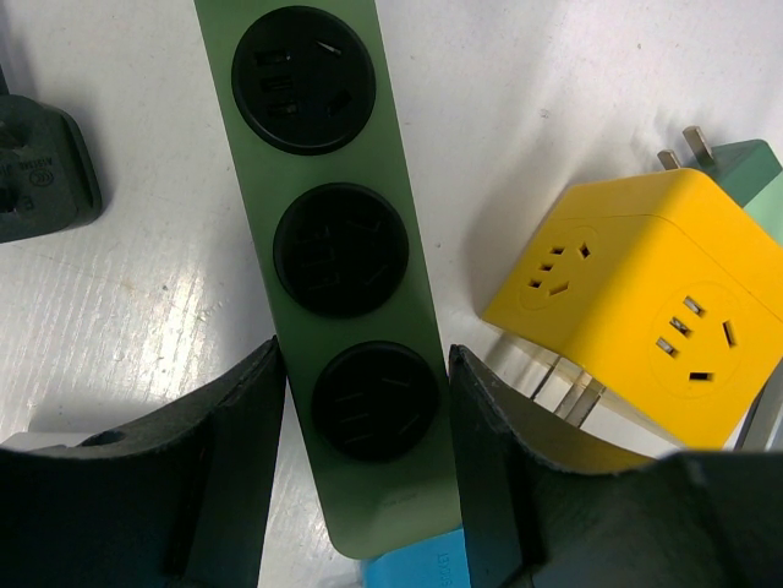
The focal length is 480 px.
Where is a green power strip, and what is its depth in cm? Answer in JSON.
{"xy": [302, 85], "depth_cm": 12.1}
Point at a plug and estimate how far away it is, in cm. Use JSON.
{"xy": [50, 192], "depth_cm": 12.3}
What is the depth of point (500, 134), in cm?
16.6
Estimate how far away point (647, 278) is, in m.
0.119
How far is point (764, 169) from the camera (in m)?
0.161
